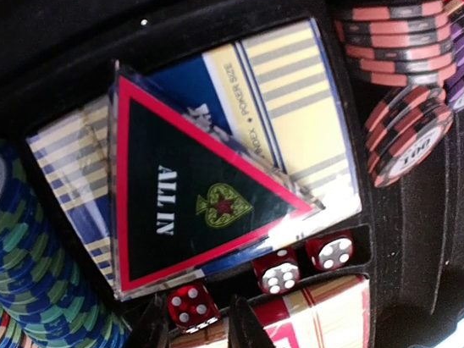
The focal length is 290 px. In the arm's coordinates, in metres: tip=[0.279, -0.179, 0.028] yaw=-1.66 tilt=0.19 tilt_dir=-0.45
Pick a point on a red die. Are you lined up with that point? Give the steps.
Red die: pixel (192, 306)
Going straight down, the gripper lands at: (198, 305)
Gap right in the picture ≈ -0.002 m
Gap up in the picture ≈ -0.001 m
Picture right, in the arm's axes = (cos(yaw), sin(yaw)) = (cos(-1.66), sin(-1.66)) = (-0.089, -0.996)
Picture up, in the arm's axes = (-sin(yaw), cos(yaw)) = (0.996, -0.089)
Move = gap right · picture right + gap up · picture up = -0.002 · (-0.089, -0.996) + (-0.001) · (0.996, -0.089) = (-0.001, 0.002) m
Target = tip + move = (0.279, -0.179) + (-0.001, 0.002) = (0.278, -0.177) m
Length of the move = √((-0.001)² + 0.002²) = 0.002 m
Lined up (within 0.02 m)? 0.002 < 0.02, so yes
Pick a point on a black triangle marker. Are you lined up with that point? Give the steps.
Black triangle marker: pixel (192, 202)
Going straight down, the gripper lands at: (198, 305)
Gap right in the picture ≈ -0.002 m
Gap up in the picture ≈ 0.046 m
Picture right, in the arm's axes = (cos(yaw), sin(yaw)) = (cos(-1.66), sin(-1.66)) = (-0.089, -0.996)
Picture up, in the arm's axes = (-sin(yaw), cos(yaw)) = (0.996, -0.089)
Move = gap right · picture right + gap up · picture up = -0.002 · (-0.089, -0.996) + 0.046 · (0.996, -0.089) = (0.046, -0.002) m
Target = tip + move = (0.279, -0.179) + (0.046, -0.002) = (0.325, -0.181) m
Length of the move = √(0.046² + (-0.002)²) = 0.046 m
Lined up (within 0.02 m)? 0.046 ≥ 0.02, so no
